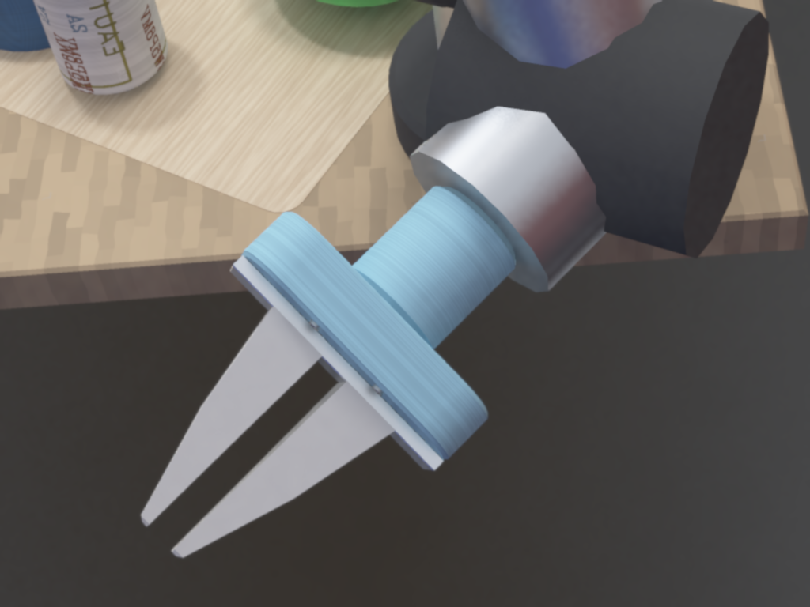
Question: I need to know which is nearer the camera, point [287, 506] or point [327, 356].
Answer: point [327, 356]

Question: Point [108, 108] — depth? (in cm) Round it. Spell it out.
Answer: eighty-nine centimetres

Question: Between point [232, 152] and point [316, 454], which is further from where the shot was taken?
Answer: point [232, 152]

Question: Depth to point [378, 452], please. (in cm) Round it. Spell it out.
Answer: one hundred fifty-four centimetres

Question: How far away does point [43, 103] sit from the point where this was shot? (in cm) Round it. Spell it out.
Answer: eighty-nine centimetres

